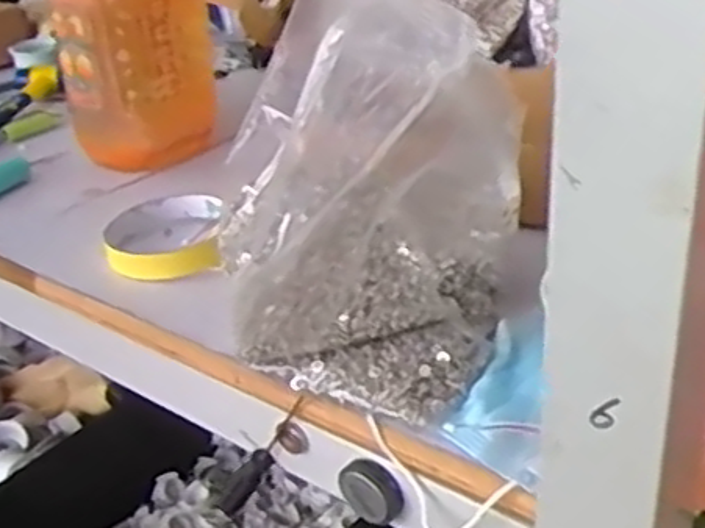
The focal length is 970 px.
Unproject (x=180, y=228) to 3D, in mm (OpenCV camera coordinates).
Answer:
(-111, -23, 630)

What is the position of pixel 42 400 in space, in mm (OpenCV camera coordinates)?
(-366, 162, 1150)

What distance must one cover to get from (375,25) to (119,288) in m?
0.257

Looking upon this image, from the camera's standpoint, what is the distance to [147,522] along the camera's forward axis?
1.086 metres

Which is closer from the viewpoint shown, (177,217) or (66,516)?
(177,217)

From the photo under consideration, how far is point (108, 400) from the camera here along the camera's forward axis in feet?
3.682

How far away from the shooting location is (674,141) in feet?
0.764

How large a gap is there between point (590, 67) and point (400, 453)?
22.5 cm

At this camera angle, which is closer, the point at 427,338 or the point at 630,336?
the point at 630,336

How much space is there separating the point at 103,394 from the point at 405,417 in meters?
0.776

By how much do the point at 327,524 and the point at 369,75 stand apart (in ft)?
2.433

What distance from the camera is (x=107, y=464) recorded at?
1070 millimetres

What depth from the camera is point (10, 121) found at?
0.830m

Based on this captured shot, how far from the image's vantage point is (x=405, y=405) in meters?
0.425

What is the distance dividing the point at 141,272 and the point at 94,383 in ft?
1.976

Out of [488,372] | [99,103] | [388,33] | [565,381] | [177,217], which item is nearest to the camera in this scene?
[565,381]

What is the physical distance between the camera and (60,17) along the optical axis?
68.1 cm

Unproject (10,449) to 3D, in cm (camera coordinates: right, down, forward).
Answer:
(-37.1, 20.1, 105.2)

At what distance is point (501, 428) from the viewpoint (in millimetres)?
407

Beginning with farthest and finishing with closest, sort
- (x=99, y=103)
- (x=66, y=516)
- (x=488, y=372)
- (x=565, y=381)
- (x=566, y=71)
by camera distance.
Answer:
(x=66, y=516), (x=99, y=103), (x=488, y=372), (x=565, y=381), (x=566, y=71)

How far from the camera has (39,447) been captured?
3.481 feet
